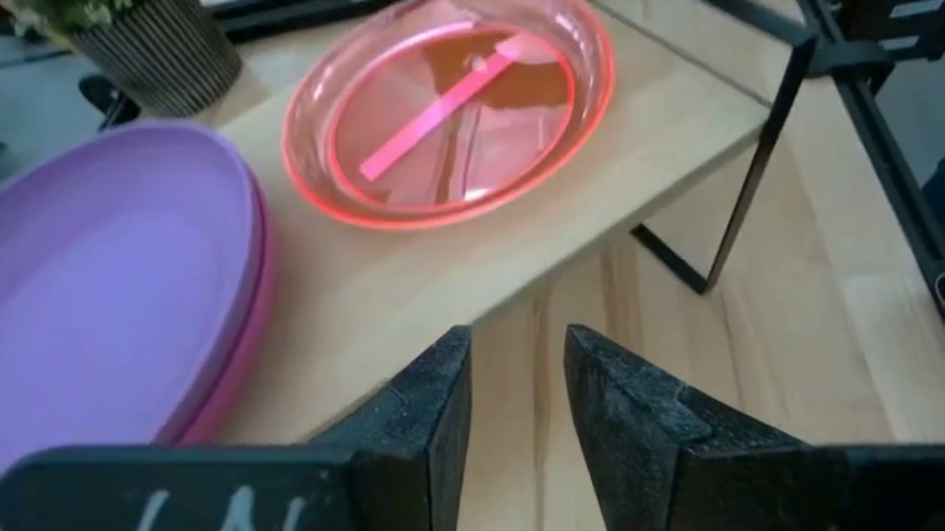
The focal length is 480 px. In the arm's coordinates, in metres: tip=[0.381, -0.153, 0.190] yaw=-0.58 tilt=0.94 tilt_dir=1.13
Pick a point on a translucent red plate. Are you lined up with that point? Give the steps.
Translucent red plate: at (451, 109)
Where the gripper would land if lowered vertically: (563, 488)
Offset right in the picture: about -0.031 m
Offset up in the picture: about 0.146 m
Picture right, in the arm's axes = (cos(yaw), sin(yaw)) = (cos(-0.58), sin(-0.58)) = (0.836, -0.548)
Picture up, in the arm's axes = (-sin(yaw), cos(yaw)) = (0.548, 0.836)
Move = offset right * picture right + offset up * picture up = -0.031 * (0.836, -0.548) + 0.146 * (0.548, 0.836) = (0.054, 0.139) m
Target = tip + move = (0.381, -0.153) + (0.054, 0.139) = (0.435, -0.014) m
Distance to move = sqrt(0.054^2 + 0.139^2) = 0.149 m
Lined up (within 0.02 m)? 0.149 >= 0.02, so no
